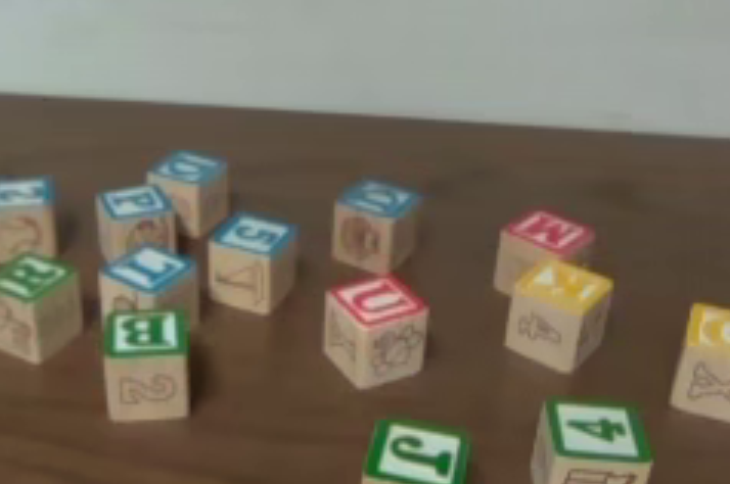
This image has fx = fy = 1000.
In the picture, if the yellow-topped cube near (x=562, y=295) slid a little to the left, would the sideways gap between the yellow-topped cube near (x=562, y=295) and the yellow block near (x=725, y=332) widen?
Yes
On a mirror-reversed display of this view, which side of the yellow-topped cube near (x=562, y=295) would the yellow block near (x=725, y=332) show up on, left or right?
Left
